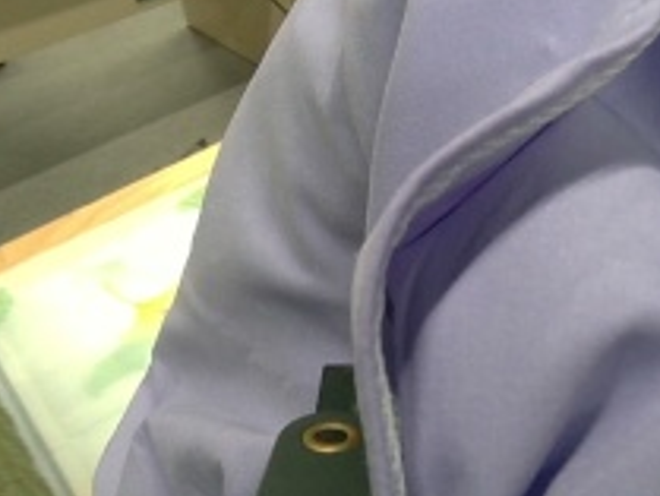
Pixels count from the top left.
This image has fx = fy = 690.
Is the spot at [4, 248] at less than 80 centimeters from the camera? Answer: yes
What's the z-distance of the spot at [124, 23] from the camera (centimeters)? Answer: It's 214.0 centimeters away.
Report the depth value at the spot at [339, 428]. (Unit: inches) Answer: Its depth is about 3.2 inches.
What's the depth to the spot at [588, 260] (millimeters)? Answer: It's about 66 millimeters away.
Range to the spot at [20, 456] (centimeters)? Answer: It's about 31.4 centimeters away.
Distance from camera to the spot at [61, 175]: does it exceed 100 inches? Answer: no
